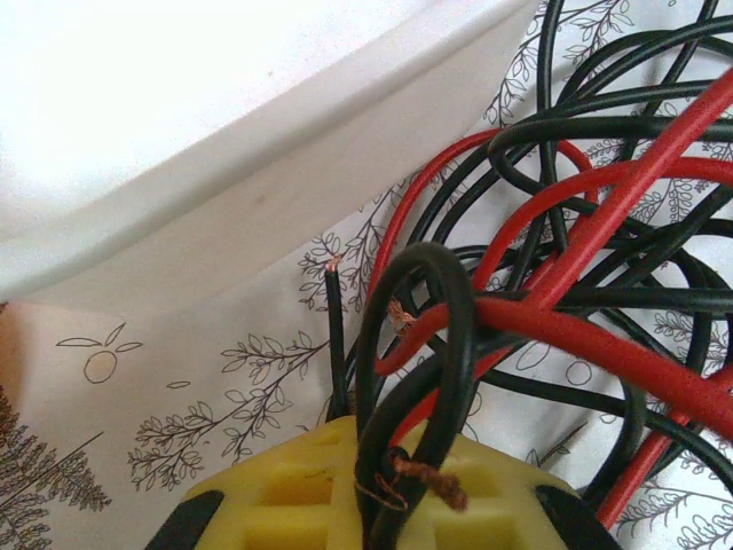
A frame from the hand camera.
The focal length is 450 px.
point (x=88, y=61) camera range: 0.136 m
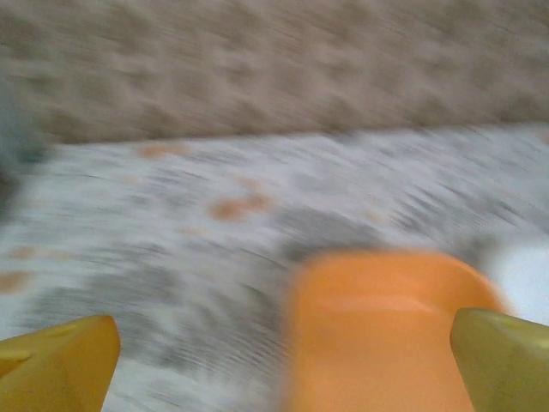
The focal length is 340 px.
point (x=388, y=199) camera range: 0.423 m
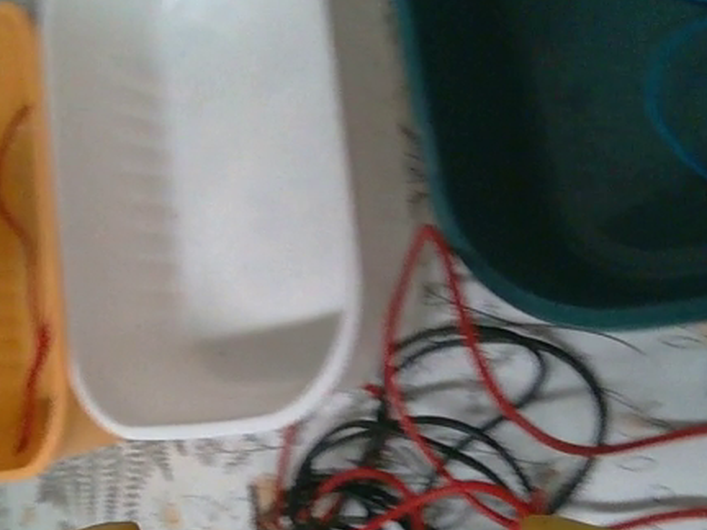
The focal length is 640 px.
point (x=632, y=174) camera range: 0.208 m
